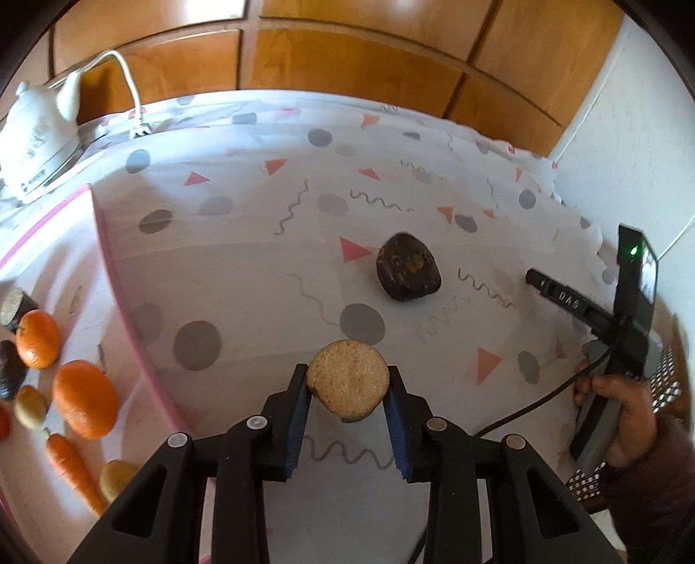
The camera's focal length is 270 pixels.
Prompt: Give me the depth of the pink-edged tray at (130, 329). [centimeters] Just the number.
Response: 10.7

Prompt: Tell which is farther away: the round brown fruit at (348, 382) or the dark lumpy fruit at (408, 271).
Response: dark lumpy fruit

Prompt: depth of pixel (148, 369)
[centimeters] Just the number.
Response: 10.1

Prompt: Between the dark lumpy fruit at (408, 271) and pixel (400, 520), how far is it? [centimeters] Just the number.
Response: 15.5

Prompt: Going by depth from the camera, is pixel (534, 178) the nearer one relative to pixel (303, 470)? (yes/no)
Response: No.

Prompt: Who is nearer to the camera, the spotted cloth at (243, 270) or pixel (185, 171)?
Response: spotted cloth at (243, 270)

